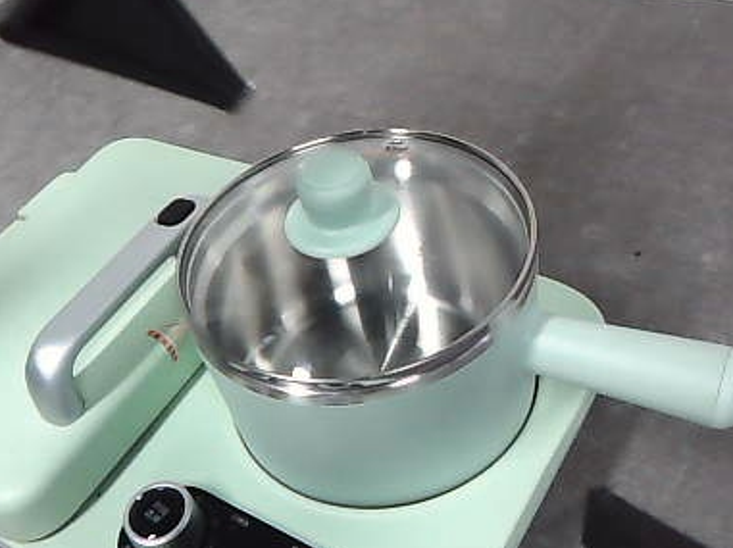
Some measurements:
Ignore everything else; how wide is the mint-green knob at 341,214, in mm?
42 millimetres.
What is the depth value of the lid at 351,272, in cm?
35.7 centimetres.
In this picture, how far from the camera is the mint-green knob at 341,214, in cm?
35.2 centimetres.
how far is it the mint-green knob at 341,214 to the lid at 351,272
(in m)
0.024 metres.
